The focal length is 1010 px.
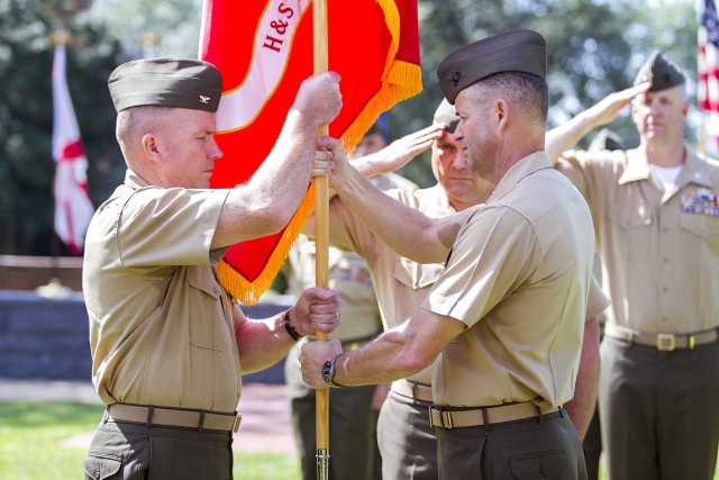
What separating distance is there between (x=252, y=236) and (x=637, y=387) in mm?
3228

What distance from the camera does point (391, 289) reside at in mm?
4578

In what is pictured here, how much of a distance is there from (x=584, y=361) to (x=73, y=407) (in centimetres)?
763

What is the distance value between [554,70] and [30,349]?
2353 centimetres

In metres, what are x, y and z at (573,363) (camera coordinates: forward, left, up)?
(3.56, -0.75, -0.43)

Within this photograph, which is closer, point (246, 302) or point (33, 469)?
point (246, 302)

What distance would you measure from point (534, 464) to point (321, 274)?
1096 millimetres

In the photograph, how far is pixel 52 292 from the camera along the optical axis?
13.4 m

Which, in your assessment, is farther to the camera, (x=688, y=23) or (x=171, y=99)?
(x=688, y=23)

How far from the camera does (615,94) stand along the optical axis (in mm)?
5770

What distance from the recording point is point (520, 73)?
11.5ft

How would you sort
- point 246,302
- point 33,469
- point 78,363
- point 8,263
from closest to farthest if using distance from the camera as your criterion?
point 246,302
point 33,469
point 78,363
point 8,263

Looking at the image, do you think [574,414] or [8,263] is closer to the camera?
[574,414]

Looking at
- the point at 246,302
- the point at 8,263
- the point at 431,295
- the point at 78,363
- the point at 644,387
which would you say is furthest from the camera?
the point at 8,263

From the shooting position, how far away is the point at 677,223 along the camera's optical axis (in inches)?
231

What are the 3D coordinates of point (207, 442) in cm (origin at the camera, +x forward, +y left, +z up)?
(358, 54, -72)

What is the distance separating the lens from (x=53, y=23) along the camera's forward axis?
97.8ft

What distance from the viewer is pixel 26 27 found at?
2917 cm

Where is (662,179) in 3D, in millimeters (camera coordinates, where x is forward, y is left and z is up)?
(6004, -1795, 360)

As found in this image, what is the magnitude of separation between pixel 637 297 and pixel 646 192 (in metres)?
0.62

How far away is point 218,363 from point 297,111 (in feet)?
3.11

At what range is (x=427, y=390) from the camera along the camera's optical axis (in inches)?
174

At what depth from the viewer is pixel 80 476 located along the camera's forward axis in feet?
25.1
